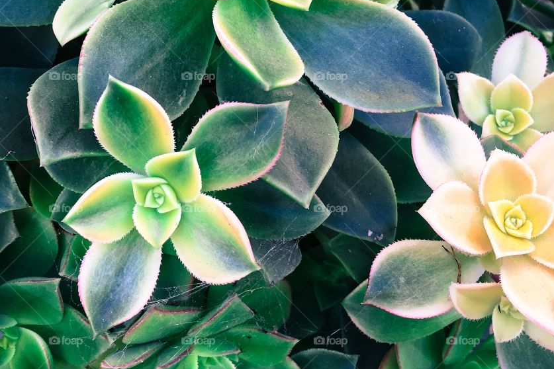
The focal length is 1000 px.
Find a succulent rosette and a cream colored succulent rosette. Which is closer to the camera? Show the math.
Succulent rosette: pixel (163, 201), depth ~ 39.4 cm
Cream colored succulent rosette: pixel (525, 94), depth ~ 48.3 cm
Compare the depths: 39.4 < 48.3
Closer: succulent rosette
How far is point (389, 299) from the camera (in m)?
0.41
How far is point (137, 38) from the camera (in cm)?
39.3
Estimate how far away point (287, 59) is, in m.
0.38
